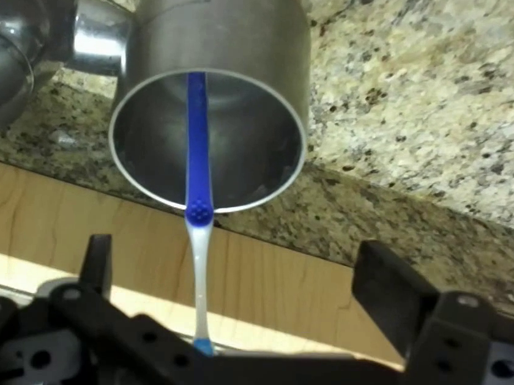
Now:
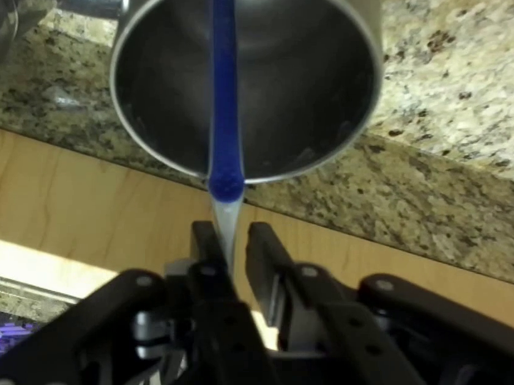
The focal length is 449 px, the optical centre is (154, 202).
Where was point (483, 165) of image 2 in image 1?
[424, 195]
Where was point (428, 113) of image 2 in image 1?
[372, 152]
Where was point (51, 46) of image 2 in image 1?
[56, 96]
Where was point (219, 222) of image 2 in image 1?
[194, 243]
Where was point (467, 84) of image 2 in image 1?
[401, 129]
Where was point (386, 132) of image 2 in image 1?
[340, 168]
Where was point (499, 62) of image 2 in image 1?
[424, 112]
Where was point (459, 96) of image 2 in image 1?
[396, 139]
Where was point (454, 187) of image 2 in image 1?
[399, 214]
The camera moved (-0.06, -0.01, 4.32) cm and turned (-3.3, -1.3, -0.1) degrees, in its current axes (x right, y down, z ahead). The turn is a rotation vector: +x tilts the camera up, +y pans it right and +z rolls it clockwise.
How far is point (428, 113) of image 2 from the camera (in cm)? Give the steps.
Same point in image 1: (372, 152)
Lens distortion: small
Without the rotation = (372, 152) rotated by (3.3, 1.3, 0.1) degrees = (387, 125)
Disparity in x = 387 − 428 = -41 px
Pixels from centre = 387 − 154 = 233 px
Depth = (focal length × move right − pixels from centre × move ahead) ÷ disparity = (449 × (-0.06) − 233 × 4.32) ÷ (-41) = (-26.94 − 1006.56) ÷ (-41) = -1033.5 ÷ (-41) = 25.2 cm
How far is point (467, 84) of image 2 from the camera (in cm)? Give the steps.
Same point in image 1: (401, 129)
Lens distortion: small
Without the rotation = (401, 129) rotated by (3.3, 1.3, 0.1) degrees = (417, 101)
Disparity in x = 417 − 467 = -50 px
Pixels from centre = 417 − 154 = 263 px
Depth = (focal length × move right − pixels from centre × move ahead) ÷ disparity = (449 × (-0.06) − 263 × 4.32) ÷ (-50) = (-26.94 − 1136.16) ÷ (-50) = -1163.1 ÷ (-50) = 23.3 cm
